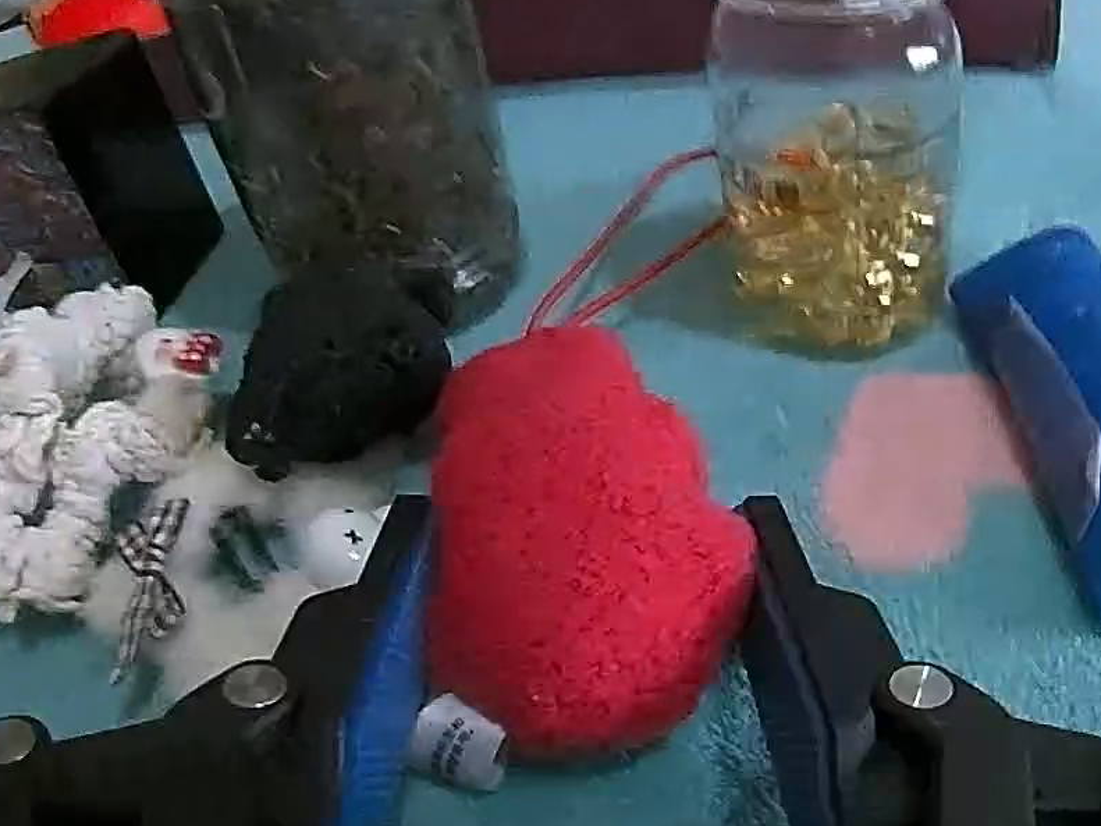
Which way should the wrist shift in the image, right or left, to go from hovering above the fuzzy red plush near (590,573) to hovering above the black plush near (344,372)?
left
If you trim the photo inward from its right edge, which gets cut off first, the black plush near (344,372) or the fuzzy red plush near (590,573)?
the fuzzy red plush
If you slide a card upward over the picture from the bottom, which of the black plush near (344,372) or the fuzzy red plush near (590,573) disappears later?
the black plush
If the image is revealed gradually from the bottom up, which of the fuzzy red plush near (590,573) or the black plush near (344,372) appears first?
the fuzzy red plush
